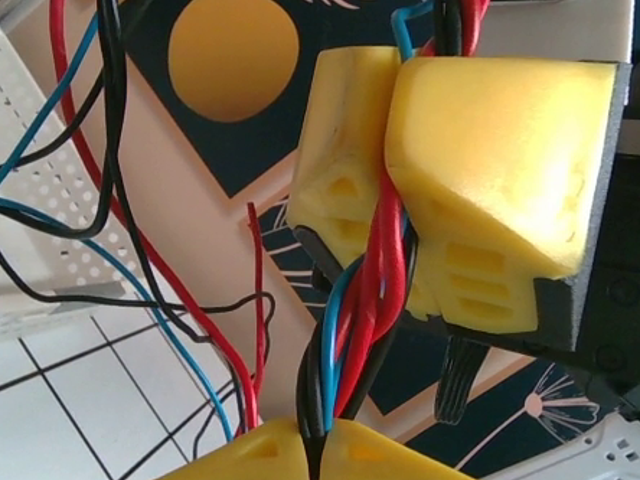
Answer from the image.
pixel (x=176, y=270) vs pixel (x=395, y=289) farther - Pixel (x=176, y=270).
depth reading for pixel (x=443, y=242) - 9 cm.
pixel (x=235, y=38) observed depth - 75 cm.
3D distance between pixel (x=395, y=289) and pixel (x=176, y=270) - 71 cm.
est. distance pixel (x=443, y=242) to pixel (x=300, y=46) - 70 cm.
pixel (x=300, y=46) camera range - 74 cm.
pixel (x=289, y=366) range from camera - 75 cm.
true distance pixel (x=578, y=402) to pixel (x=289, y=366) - 36 cm.
